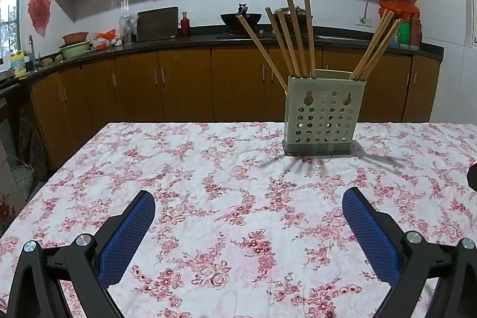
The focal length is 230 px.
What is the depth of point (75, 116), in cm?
143.4
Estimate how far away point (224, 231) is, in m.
0.247
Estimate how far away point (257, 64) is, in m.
1.476
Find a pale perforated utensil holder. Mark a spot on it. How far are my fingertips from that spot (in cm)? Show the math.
Where the fingertips would meet: pixel (248, 184), depth ≈ 13.1 cm
Pale perforated utensil holder: pixel (323, 105), depth ≈ 35.7 cm
Forward = object depth - fingertip depth = 35.7 - 13.1 = 22.6 cm
Right of the fingertips ≈ 12.3 cm
Down from the fingertips ≈ -6.8 cm
Total distance = √(forward² + right² + down²) = √(22.6² + 12.3² + (-6.8)²) = 26.6 cm
